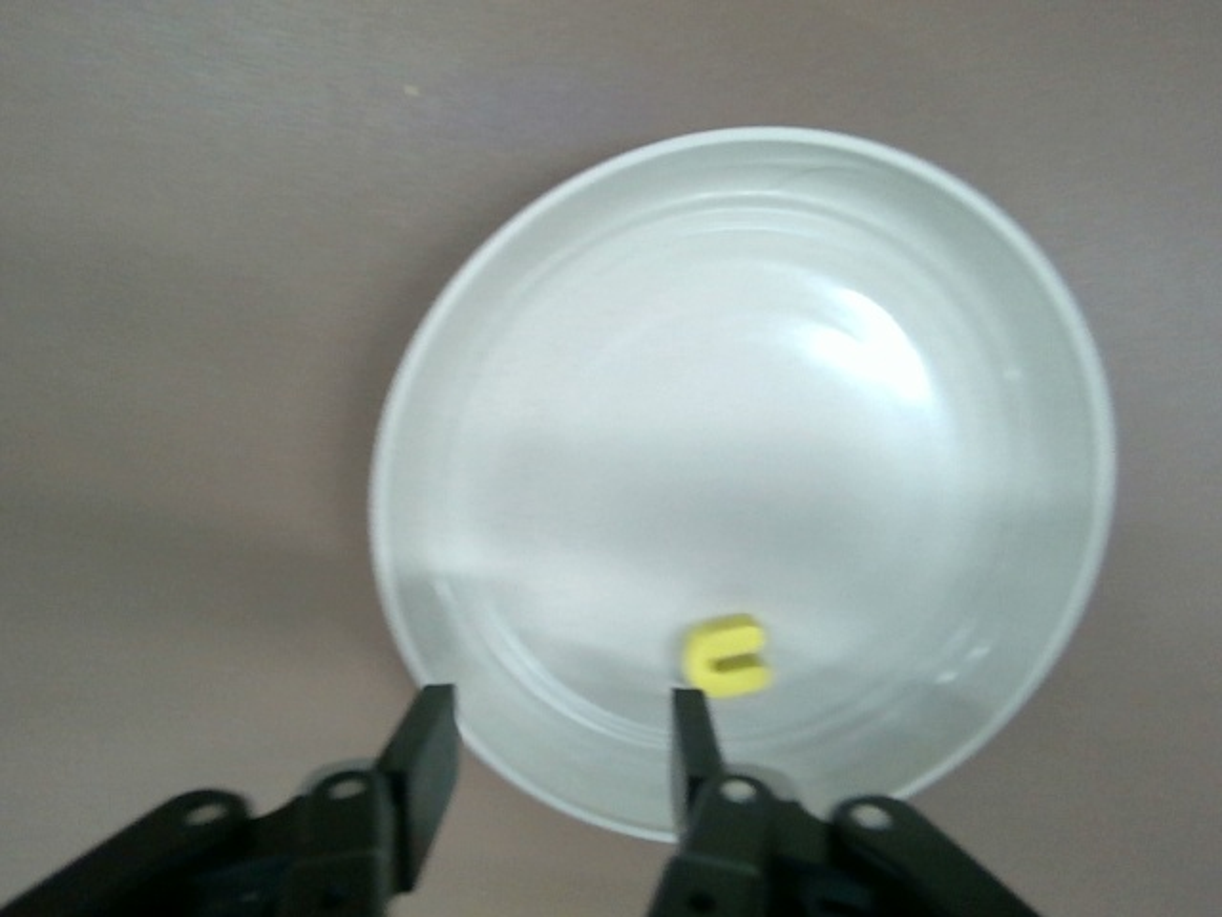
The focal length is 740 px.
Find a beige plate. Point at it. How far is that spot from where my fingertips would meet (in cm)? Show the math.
Where the fingertips would meet: pixel (567, 730), depth ≈ 16.4 cm
Beige plate: pixel (573, 344), depth ≈ 20.1 cm
Forward = object depth - fingertip depth = 20.1 - 16.4 = 3.7 cm
Right of the fingertips ≈ -0.1 cm
Down from the fingertips ≈ -9.1 cm
Straight-line distance = sqrt(forward^2 + right^2 + down^2) = sqrt(3.7^2 + (-0.1)^2 + (-9.1)^2) = 9.8 cm
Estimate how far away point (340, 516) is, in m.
0.215
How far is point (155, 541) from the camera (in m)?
0.213
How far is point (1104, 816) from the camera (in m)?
0.257
